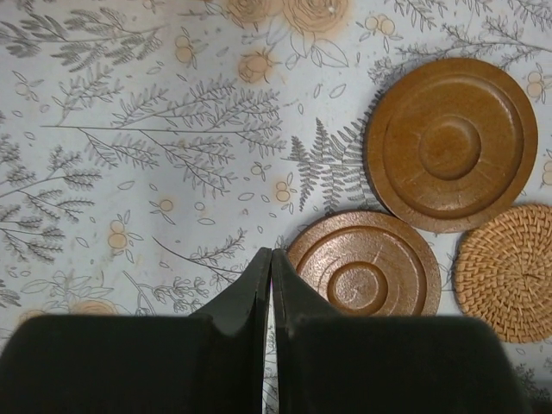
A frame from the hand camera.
(1) Hey, how wide's the ringed wooden coaster near (453, 138)?
Solution: 0.109 m
(2) What's the distance to the woven coaster near (503, 280) from the camera position?
Solution: 0.229 m
